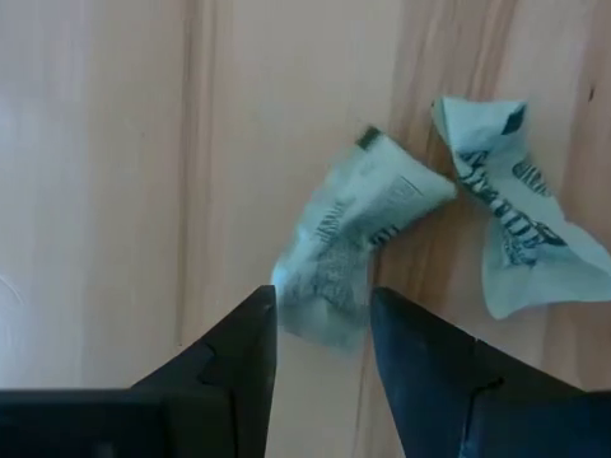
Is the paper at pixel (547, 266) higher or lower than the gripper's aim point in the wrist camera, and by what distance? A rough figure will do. About 15 millimeters up.
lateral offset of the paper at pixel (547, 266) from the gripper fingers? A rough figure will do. Just about 51 millimeters right.
